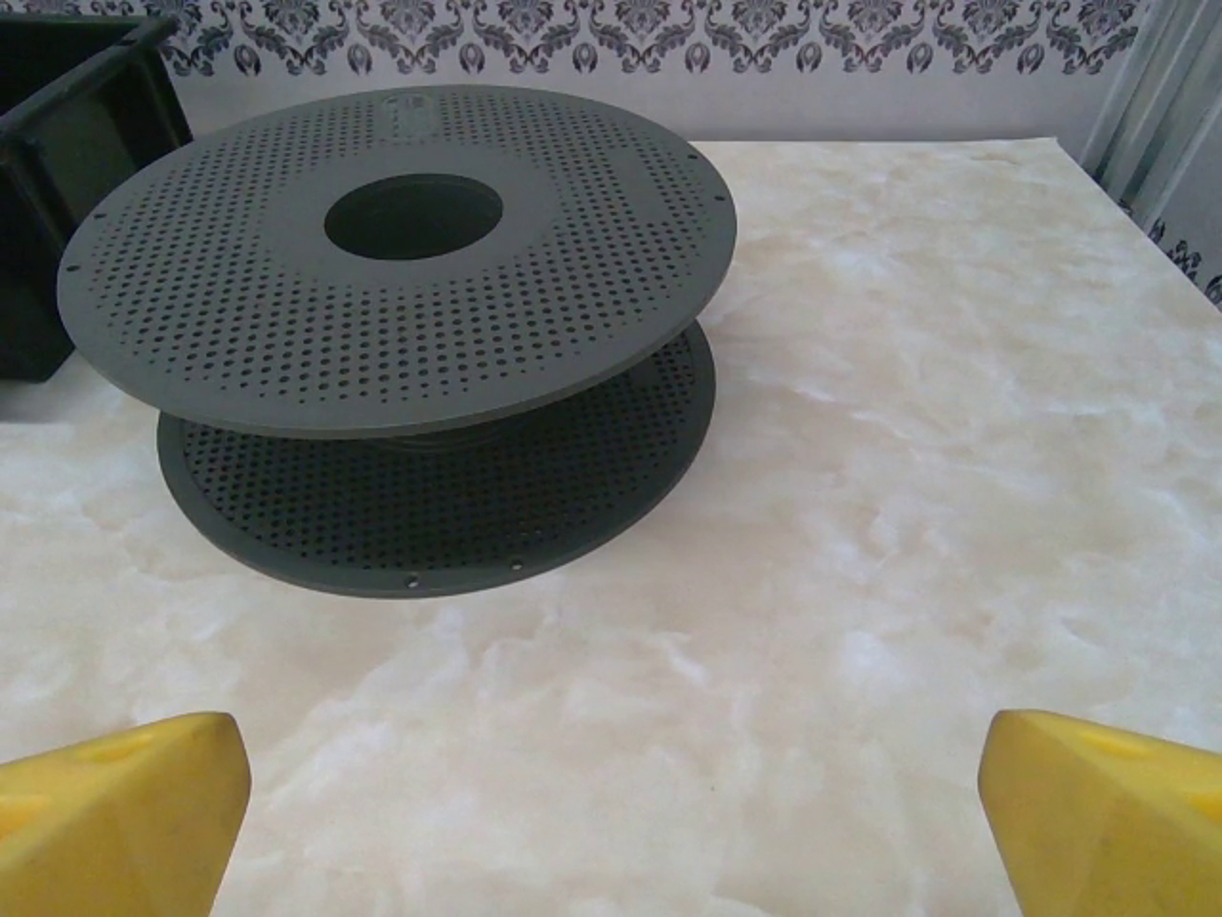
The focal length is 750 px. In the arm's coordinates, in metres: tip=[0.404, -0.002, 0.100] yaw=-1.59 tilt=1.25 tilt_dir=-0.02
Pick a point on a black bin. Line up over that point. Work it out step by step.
Black bin: at (77, 172)
Going straight down, the gripper lands: below the image
Offset right in the image ≈ -0.200 m
Offset up in the image ≈ 0.235 m
Image right, in the arm's axes = (cos(yaw), sin(yaw)) = (cos(-1.59), sin(-1.59)) = (-0.019, -1.000)
Image up, in the arm's axes = (-sin(yaw), cos(yaw)) = (1.000, -0.019)
Move = offset right * image right + offset up * image up = -0.200 * (-0.019, -1.000) + 0.235 * (1.000, -0.019) = (0.239, 0.196) m
New position = tip + move = (0.404, -0.002) + (0.239, 0.196) = (0.643, 0.194) m
Distance to move = sqrt(0.239^2 + 0.196^2) = 0.309 m
Lined up before moving (within 0.02 m)? 0.309 >= 0.02, so no
